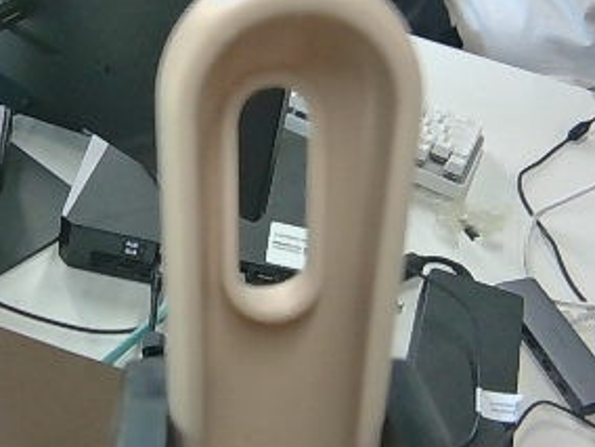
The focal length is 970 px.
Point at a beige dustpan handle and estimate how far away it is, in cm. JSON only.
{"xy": [279, 366], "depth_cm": 14.2}
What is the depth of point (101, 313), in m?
0.773
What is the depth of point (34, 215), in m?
0.852
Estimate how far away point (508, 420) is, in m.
0.719
